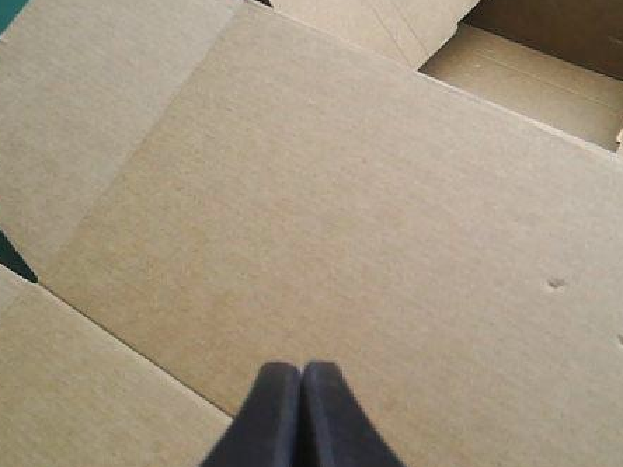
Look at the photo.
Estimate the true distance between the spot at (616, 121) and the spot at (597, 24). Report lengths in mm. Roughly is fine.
roughly 67 mm
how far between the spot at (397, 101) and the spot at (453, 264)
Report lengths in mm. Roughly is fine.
Around 83 mm.
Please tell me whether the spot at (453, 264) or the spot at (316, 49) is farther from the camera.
It would be the spot at (316, 49).
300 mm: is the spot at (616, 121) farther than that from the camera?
yes
